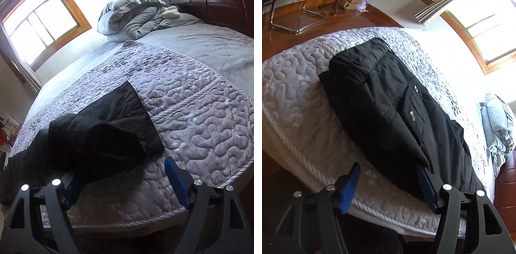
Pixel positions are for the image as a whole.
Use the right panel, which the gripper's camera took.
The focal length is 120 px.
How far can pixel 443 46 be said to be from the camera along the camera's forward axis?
1.110 m

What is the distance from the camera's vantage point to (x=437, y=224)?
0.224m

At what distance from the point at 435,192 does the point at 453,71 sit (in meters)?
1.166

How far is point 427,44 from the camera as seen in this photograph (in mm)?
737

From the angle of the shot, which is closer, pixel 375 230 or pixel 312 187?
pixel 312 187

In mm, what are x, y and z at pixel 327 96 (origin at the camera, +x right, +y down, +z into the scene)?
(-95, -48, 165)

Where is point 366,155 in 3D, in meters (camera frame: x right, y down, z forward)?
(-0.032, 0.041, 0.168)

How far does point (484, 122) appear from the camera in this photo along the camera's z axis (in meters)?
1.087

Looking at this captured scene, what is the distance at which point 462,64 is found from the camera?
1520mm

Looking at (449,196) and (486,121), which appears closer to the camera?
(449,196)

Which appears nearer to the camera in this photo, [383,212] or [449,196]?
[449,196]

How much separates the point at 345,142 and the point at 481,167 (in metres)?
0.906

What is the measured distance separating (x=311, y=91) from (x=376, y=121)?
0.390ft

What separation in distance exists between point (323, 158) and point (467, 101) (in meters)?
1.127

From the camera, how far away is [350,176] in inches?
3.35

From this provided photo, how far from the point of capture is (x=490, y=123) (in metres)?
1.013

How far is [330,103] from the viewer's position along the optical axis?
0.516 feet
